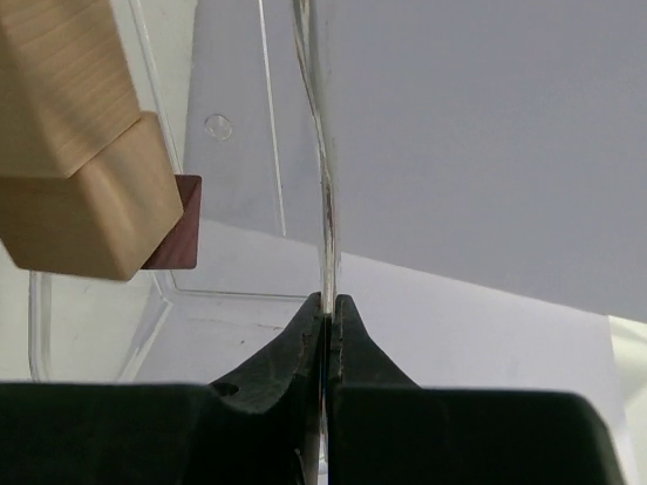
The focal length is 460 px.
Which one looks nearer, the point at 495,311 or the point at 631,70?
the point at 631,70

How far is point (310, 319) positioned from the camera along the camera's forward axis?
0.115 metres

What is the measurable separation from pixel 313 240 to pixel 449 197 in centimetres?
24.2

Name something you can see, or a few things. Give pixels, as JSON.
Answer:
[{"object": "wood blocks", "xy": [49, 107]}, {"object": "clear plastic tray", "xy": [232, 248]}]

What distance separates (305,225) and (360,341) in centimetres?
65.4

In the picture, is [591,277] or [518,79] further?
[591,277]

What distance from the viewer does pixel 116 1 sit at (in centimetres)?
24.7

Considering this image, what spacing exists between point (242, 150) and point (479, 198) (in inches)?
13.35

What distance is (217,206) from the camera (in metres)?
0.732

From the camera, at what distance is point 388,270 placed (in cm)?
81.4

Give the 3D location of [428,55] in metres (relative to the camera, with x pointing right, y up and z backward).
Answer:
(0.111, 0.197, -0.479)

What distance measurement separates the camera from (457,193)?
0.648 meters

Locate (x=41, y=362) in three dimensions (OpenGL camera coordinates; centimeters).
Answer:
(-16.5, -7.0, -27.5)

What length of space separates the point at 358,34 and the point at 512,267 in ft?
1.615

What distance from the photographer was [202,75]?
531 millimetres

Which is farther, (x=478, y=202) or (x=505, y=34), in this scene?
(x=478, y=202)

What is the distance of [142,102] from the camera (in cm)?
35.7

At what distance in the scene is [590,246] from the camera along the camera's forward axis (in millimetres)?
701
